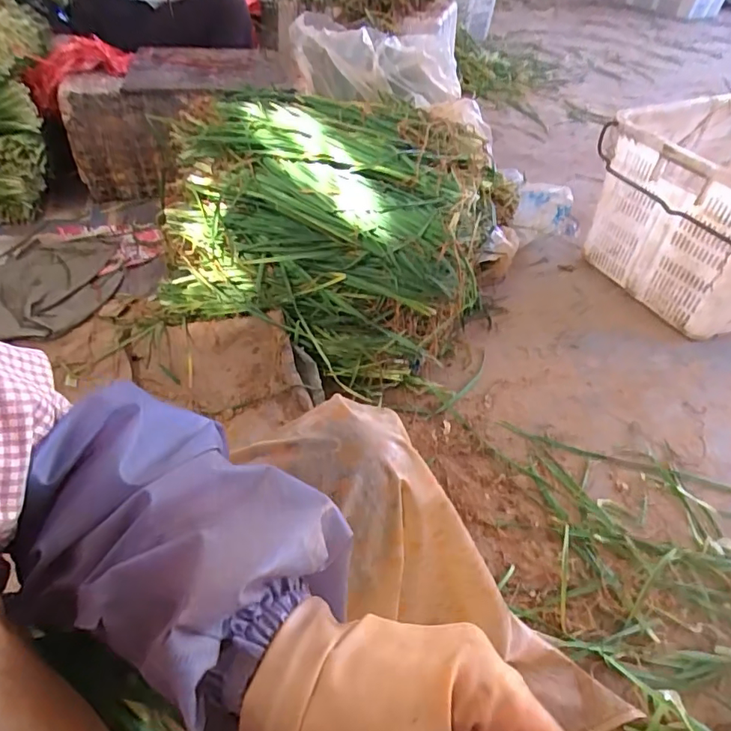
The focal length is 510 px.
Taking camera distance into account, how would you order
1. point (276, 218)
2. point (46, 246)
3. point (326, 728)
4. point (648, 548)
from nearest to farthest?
1. point (326, 728)
2. point (648, 548)
3. point (276, 218)
4. point (46, 246)

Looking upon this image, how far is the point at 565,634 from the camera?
681 millimetres

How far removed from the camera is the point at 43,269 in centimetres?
115.8

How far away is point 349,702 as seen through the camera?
19.4cm

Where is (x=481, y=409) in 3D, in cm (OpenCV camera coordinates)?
(22.1, 8.4, 96.8)

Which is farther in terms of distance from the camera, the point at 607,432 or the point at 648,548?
the point at 607,432

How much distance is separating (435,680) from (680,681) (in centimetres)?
65.2

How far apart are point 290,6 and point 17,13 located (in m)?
0.80

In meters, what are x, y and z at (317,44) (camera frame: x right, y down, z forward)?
(-0.129, -0.854, 1.350)

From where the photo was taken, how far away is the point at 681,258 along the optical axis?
108.5 centimetres

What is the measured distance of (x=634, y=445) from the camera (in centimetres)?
92.5

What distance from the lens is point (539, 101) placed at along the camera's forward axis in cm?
236.0

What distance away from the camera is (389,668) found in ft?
0.66

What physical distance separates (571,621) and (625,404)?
0.47 metres

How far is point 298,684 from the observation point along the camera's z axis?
20.1 centimetres

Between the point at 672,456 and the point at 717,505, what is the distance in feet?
0.34

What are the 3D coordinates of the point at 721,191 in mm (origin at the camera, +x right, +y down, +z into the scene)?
(675, -330, 961)

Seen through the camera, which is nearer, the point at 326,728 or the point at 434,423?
the point at 326,728

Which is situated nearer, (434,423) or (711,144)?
(434,423)

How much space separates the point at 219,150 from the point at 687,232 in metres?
0.94

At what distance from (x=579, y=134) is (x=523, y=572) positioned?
1.88 m

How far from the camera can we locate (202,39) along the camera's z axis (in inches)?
57.77

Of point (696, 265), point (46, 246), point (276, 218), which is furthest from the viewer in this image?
point (46, 246)
